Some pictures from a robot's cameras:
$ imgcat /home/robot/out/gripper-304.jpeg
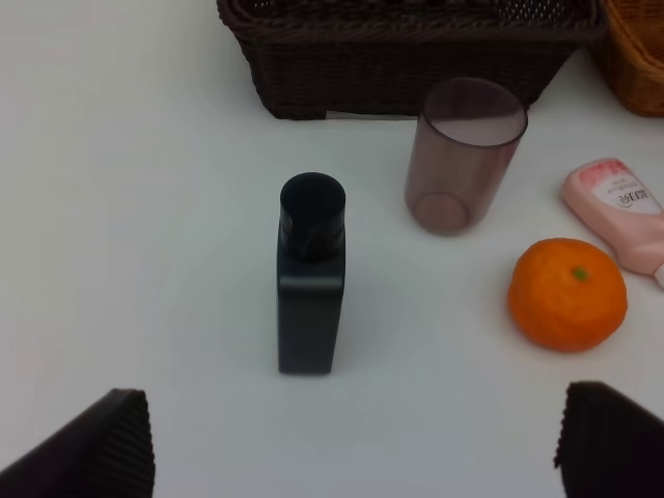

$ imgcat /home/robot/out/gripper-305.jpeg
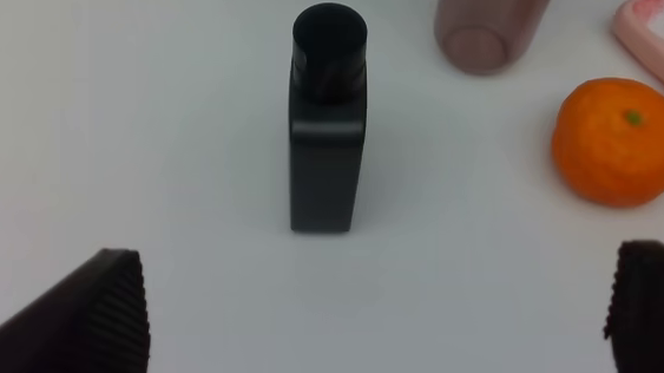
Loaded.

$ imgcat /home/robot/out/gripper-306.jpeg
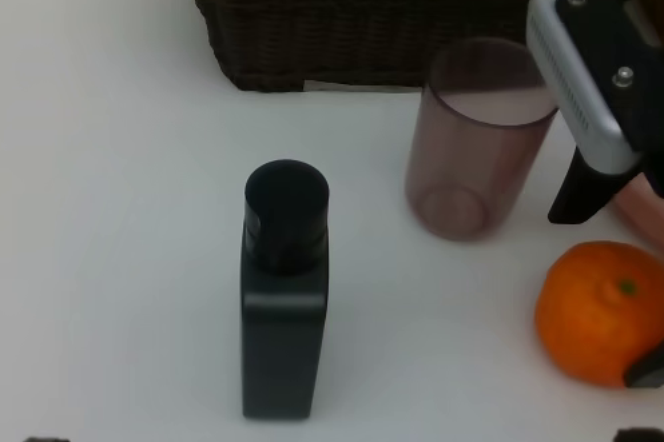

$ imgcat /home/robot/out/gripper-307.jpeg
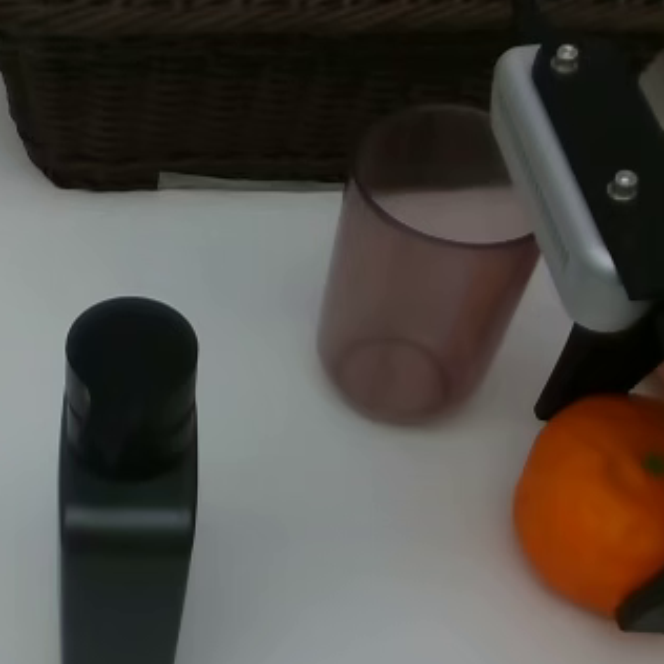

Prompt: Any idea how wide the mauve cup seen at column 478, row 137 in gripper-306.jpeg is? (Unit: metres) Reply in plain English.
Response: 0.062 m wide.

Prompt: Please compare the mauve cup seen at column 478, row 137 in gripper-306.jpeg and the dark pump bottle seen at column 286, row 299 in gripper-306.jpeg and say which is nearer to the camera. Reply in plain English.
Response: The dark pump bottle, by the look of it.

